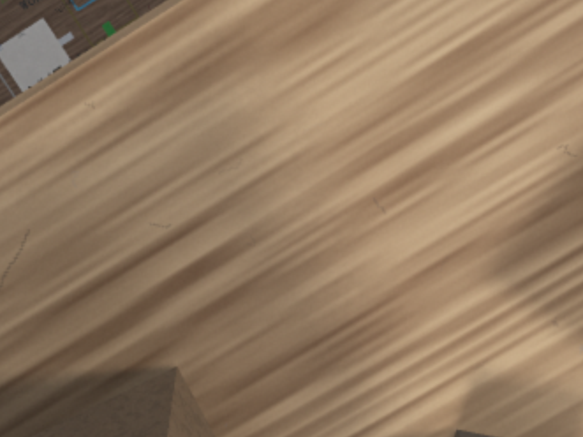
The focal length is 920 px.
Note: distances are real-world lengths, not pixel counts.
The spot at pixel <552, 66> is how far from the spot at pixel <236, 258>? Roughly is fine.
approx. 9 centimeters
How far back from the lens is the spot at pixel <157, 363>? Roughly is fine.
approx. 23 centimeters
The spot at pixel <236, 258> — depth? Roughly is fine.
approx. 22 centimeters
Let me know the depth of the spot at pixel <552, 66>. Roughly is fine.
approx. 22 centimeters
